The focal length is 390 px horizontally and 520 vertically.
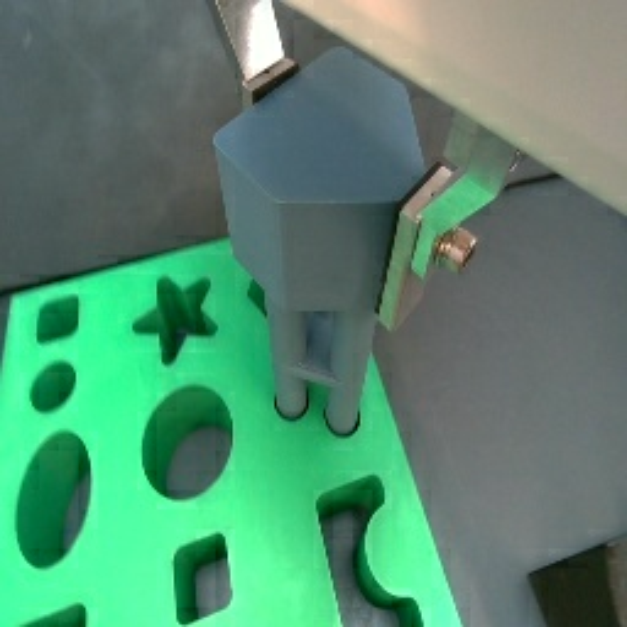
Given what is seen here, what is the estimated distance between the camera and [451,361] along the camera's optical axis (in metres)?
0.308

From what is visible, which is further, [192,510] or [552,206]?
[552,206]

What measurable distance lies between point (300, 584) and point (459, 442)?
14.7 cm

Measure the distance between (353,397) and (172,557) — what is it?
0.133 meters

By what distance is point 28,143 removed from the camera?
12.23 inches

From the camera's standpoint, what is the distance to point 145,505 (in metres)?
0.208

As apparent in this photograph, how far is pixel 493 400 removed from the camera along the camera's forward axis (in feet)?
0.964

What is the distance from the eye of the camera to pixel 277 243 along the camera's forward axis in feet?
0.569

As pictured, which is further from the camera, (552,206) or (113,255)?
(552,206)

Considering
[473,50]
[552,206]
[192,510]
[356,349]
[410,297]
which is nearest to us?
[473,50]

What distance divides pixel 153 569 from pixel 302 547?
7.7 cm

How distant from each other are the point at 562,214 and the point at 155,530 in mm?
419

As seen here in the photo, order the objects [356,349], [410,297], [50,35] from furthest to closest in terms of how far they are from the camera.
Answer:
[50,35], [356,349], [410,297]

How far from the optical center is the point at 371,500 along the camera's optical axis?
0.236 meters

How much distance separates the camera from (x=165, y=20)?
0.314 meters

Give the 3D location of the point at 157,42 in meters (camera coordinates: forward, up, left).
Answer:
(0.316, 0.171, 0.123)

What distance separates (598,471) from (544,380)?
0.189 feet

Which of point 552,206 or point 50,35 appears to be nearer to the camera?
point 50,35

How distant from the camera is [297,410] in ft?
0.741

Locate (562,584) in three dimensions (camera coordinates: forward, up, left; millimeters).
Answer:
(214, -113, -144)

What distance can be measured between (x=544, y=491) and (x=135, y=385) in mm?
281

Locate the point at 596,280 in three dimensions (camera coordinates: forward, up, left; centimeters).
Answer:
(34.8, 2.5, -26.6)

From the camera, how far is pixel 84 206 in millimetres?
327
